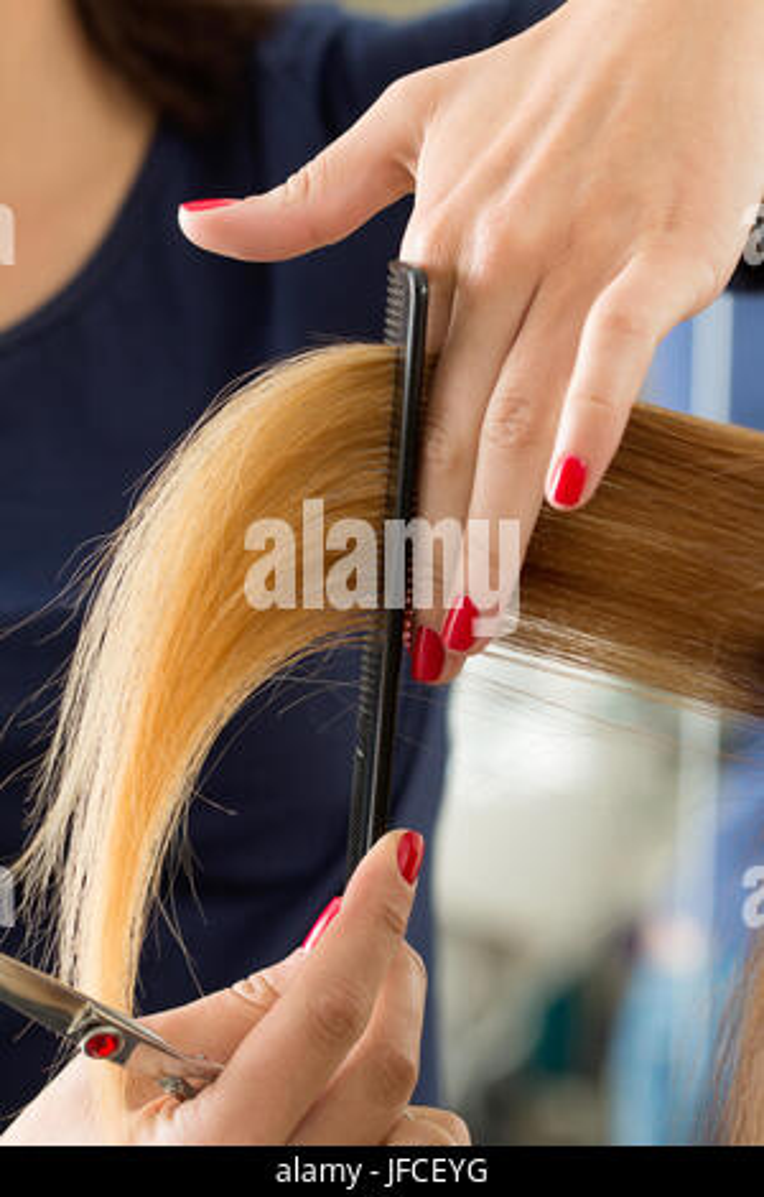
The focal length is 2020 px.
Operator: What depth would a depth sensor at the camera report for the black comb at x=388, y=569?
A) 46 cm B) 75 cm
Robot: A) 46 cm
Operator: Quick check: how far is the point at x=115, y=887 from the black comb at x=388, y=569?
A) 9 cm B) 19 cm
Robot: A) 9 cm
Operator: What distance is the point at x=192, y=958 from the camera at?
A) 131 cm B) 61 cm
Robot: B) 61 cm
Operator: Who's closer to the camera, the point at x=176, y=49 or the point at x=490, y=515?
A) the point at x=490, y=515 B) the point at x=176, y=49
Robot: A) the point at x=490, y=515
